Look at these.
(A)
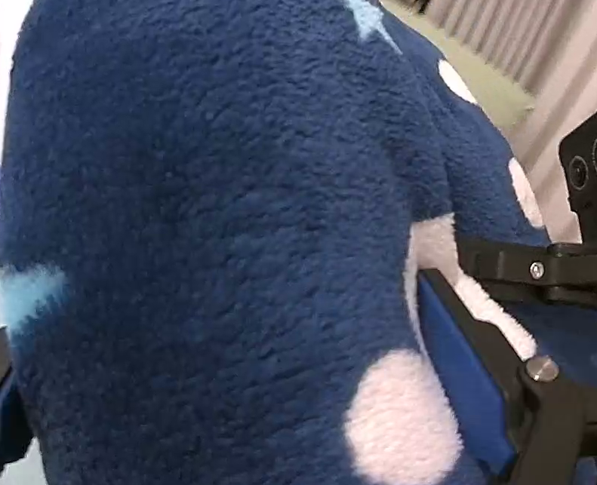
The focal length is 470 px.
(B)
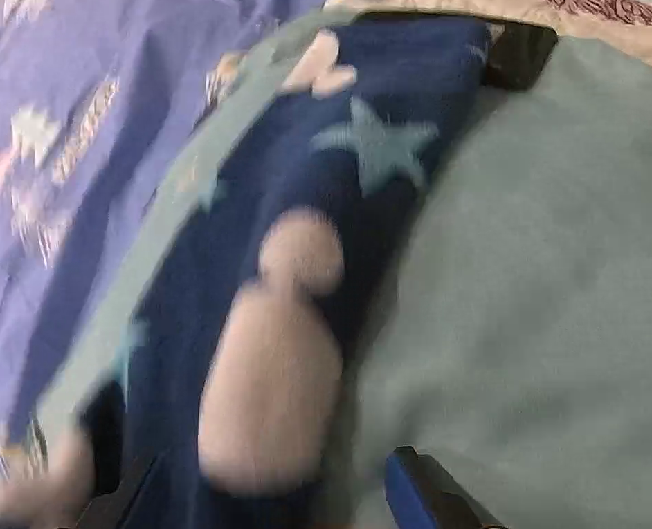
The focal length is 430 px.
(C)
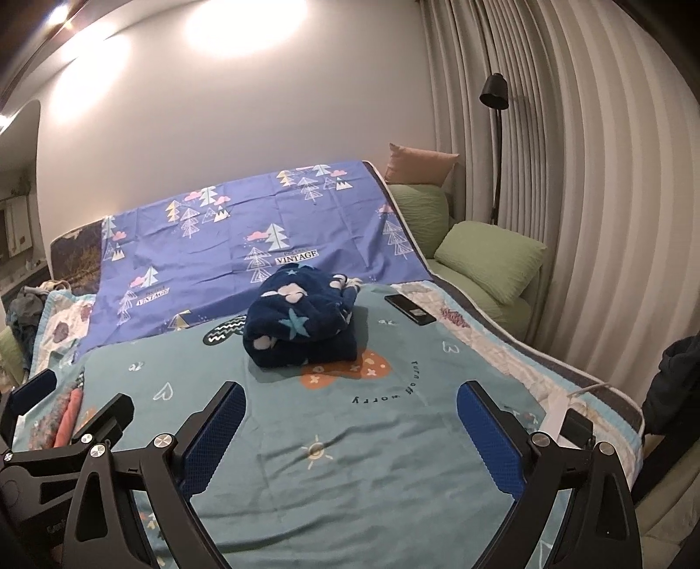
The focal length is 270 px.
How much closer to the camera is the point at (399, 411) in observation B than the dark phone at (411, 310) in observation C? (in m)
0.591 metres.
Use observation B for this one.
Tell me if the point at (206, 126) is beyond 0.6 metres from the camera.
No.
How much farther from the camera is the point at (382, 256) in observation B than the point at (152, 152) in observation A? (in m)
0.064 metres.
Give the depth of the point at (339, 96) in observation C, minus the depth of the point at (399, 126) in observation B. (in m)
1.021 metres.
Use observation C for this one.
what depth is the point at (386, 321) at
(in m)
0.618 metres.
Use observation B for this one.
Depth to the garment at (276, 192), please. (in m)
0.159 metres.
